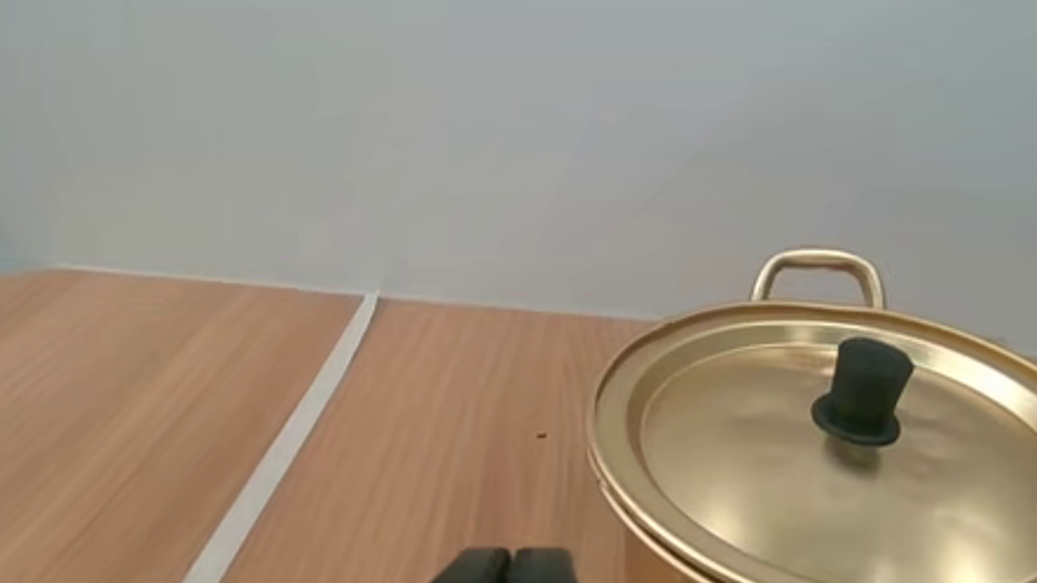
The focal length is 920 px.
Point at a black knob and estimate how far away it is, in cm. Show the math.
Pixel: (867, 389)
Endpoints: (849, 443), (874, 341)
Size in pixels = sqrt((874 - 849)^2 + (443 - 341)^2) = 105 px
Physical size ≈ 3.2 cm
Distance from the camera = focal length * physical size / size in pixels = 920 * 3.2 / 105 = 28.0 cm
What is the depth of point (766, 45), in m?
0.424
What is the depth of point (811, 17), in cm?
41.6
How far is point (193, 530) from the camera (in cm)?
33.0
